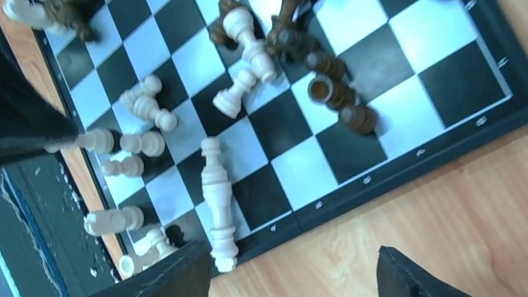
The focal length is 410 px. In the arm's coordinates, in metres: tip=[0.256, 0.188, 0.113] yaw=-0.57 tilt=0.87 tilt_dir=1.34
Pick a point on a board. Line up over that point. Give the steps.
Board: pixel (429, 51)
Where the gripper would land: (363, 221)
Gap right in the picture ≈ 0.039 m
Gap up in the picture ≈ 0.089 m
Picture right, in the arm's axes = (cos(yaw), sin(yaw)) = (cos(-0.57), sin(-0.57)) = (0.842, -0.540)
Picture up, in the arm's axes = (-sin(yaw), cos(yaw)) = (0.540, 0.842)
Move = gap right × picture right + gap up × picture up = 0.039 × (0.842, -0.540) + 0.089 × (0.540, 0.842) = (0.081, 0.054) m
Goal = tip + move = (0.256, 0.188) + (0.081, 0.054) = (0.337, 0.242) m
Distance to move = √(0.081² + 0.054²) = 0.097 m
Already lined up (within 0.02 m)? 0.097 ≥ 0.02, so no
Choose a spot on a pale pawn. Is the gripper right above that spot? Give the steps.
Pale pawn: pixel (229, 97)
Where the gripper would land: (363, 221)
Gap right in the picture ≈ -0.072 m
Gap up in the picture ≈ 0.073 m
Picture right, in the arm's axes = (cos(yaw), sin(yaw)) = (cos(-0.57), sin(-0.57)) = (0.842, -0.540)
Picture up, in the arm's axes = (-sin(yaw), cos(yaw)) = (0.540, 0.842)
Move = gap right × picture right + gap up × picture up = -0.072 × (0.842, -0.540) + 0.073 × (0.540, 0.842) = (-0.021, 0.100) m
Goal = tip + move = (0.256, 0.188) + (-0.021, 0.100) = (0.235, 0.288) m
Distance to move = √((-0.021)² + 0.100²) = 0.102 m
Lined up (within 0.02 m)? 0.102 ≥ 0.02, so no
